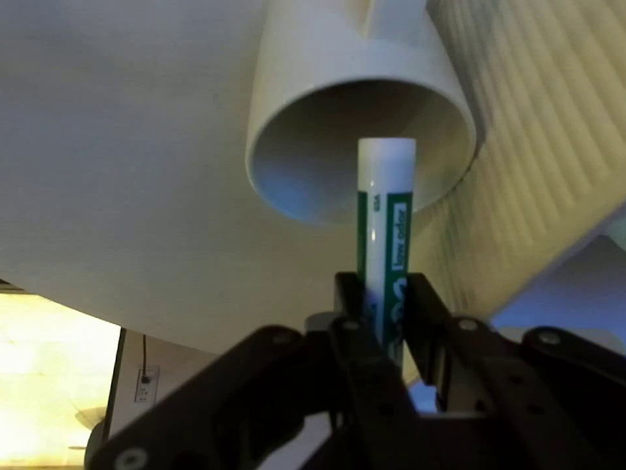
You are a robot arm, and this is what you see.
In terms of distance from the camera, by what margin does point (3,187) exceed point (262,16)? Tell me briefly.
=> Point (3,187) is 0.097 m farther back.
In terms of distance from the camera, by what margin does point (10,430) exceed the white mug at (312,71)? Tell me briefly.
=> Point (10,430) is 3.535 m farther back.
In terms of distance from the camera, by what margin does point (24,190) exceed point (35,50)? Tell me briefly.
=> Point (24,190) is 0.097 m farther back.
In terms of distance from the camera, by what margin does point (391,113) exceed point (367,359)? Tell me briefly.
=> Point (391,113) is 0.106 m farther back.
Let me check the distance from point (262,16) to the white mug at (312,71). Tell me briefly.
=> 0.116 m or so.
